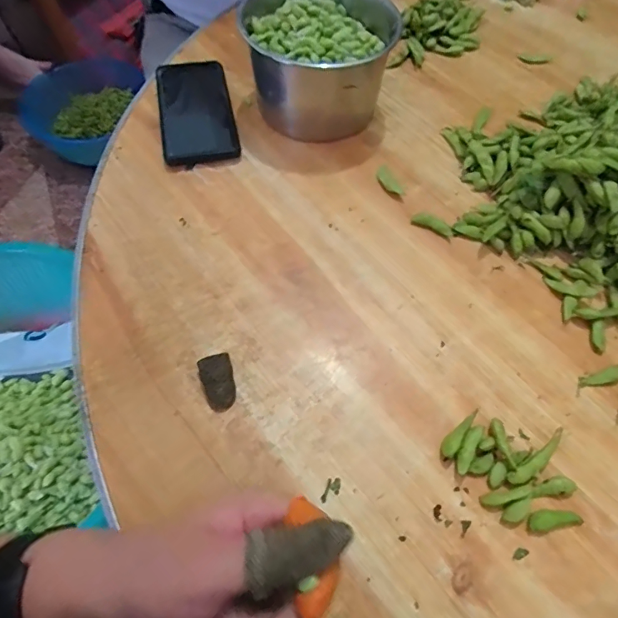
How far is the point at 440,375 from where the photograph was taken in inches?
13.44

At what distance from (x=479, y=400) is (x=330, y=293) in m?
0.147

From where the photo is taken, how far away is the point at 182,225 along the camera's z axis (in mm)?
412

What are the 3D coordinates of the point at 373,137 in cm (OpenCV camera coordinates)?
(7.0, -18.5, 48.1)

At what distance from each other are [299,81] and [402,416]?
32.7cm

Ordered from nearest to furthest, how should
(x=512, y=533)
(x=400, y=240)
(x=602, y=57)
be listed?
1. (x=512, y=533)
2. (x=400, y=240)
3. (x=602, y=57)

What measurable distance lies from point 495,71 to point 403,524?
540 millimetres

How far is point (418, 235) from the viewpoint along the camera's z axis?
1.355 feet

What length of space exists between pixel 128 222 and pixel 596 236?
16.72 inches

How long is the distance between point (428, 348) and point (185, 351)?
0.194 meters

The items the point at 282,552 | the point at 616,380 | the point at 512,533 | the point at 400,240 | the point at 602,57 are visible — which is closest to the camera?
the point at 282,552

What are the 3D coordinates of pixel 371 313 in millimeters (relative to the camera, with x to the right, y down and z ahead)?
(53, 4, 368)

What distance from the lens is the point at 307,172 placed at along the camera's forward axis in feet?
1.478

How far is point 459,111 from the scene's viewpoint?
1.731 ft

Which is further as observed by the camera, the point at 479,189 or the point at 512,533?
the point at 479,189

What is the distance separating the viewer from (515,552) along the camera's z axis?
278 mm

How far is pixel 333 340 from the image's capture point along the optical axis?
1.166 feet

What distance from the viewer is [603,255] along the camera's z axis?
0.384m

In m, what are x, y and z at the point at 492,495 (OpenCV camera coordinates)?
(0.126, 0.127, 0.293)

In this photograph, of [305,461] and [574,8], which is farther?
[574,8]

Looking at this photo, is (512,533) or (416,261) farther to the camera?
(416,261)

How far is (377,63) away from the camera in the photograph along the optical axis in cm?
42.0

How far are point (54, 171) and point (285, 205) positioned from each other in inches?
55.78
